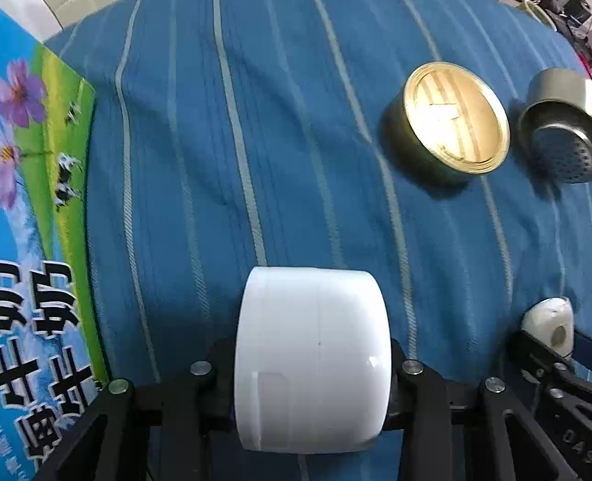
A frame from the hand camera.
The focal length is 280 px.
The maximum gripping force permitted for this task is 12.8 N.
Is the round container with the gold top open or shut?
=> It is shut.
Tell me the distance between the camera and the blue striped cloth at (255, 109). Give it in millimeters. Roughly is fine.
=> Approx. 140mm.
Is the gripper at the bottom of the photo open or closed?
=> The gripper is closed around a white object.
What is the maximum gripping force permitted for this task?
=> The maximum permitted gripping force is 12.8 N.
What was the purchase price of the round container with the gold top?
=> Cannot be determined from the photo.
